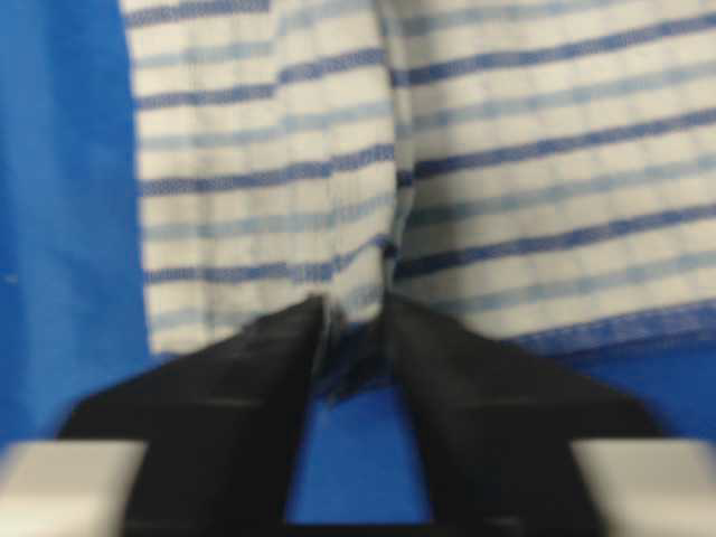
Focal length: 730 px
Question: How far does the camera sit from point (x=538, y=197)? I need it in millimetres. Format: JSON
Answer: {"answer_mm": 208}

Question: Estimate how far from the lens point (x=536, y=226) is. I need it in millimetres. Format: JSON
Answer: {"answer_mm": 206}

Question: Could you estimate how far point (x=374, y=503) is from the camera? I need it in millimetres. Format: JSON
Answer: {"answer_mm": 200}

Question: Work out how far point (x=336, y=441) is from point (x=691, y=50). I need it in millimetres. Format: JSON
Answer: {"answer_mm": 152}

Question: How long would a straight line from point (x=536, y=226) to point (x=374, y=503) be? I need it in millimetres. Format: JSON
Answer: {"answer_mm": 90}

